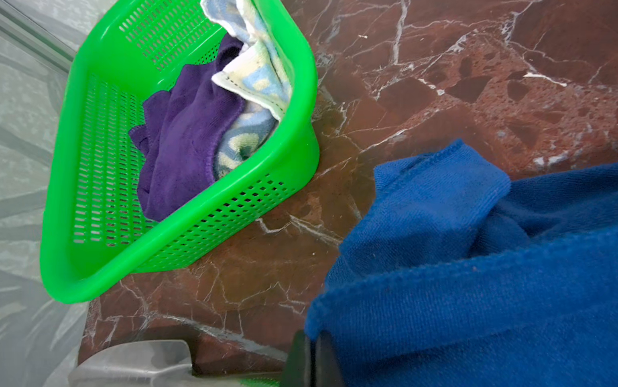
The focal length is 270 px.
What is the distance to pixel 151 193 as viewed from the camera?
9.38 inches

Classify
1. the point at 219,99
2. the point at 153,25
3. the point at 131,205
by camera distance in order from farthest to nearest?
the point at 153,25 > the point at 131,205 > the point at 219,99

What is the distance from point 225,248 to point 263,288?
0.062 m

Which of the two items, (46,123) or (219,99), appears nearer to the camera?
(219,99)

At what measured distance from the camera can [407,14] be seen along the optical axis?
274 mm

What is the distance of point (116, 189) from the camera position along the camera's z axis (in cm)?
30.2

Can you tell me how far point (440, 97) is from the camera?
22.7 centimetres

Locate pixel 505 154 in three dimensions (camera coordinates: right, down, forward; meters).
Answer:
(0.141, -0.026, 0.190)

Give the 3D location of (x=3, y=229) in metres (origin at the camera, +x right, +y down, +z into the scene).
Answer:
(-0.389, 0.043, 0.354)

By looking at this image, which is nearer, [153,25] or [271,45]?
[271,45]

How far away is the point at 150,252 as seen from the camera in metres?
0.179

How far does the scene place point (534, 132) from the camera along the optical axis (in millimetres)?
187

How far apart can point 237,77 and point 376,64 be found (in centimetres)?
13.7

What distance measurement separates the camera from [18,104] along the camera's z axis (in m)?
0.403

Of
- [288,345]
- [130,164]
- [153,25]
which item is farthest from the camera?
[153,25]

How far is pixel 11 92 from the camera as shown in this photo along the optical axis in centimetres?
39.9

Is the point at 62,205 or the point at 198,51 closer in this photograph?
the point at 62,205

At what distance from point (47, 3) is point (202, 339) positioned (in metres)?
0.501

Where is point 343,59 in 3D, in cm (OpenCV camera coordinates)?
(3.8, -13.6, 29.2)

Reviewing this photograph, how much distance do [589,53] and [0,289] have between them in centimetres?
62.8

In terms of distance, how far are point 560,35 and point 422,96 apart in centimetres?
10.4

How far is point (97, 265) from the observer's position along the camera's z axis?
239 mm

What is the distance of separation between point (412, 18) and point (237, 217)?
249 mm
